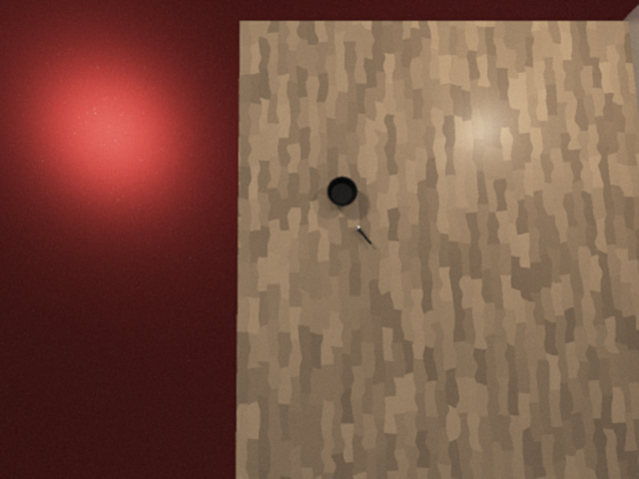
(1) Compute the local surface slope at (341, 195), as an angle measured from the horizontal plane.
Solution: approximately 0°
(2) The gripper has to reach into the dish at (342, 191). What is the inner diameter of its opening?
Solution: approximately 5.0 cm
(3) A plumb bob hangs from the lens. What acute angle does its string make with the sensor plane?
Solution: approximately 80°
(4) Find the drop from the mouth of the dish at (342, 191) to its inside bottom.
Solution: approximately 1.7 cm
